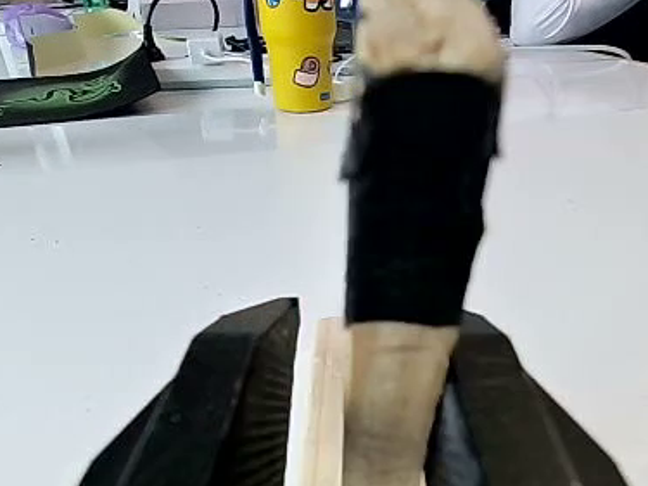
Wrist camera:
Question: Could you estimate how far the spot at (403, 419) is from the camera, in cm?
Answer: 7.0

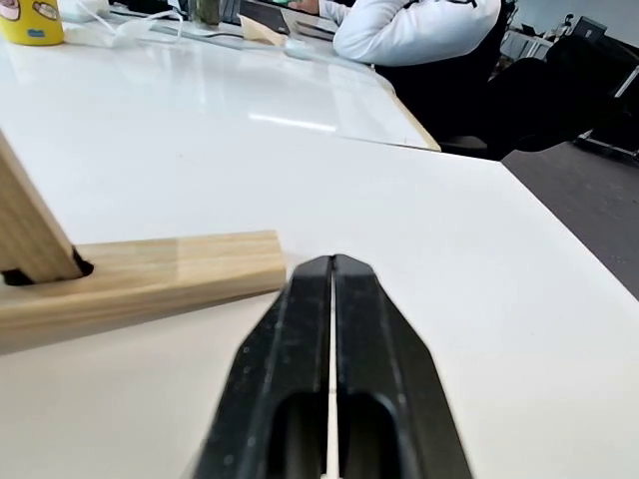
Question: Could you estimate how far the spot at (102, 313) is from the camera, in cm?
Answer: 14.5

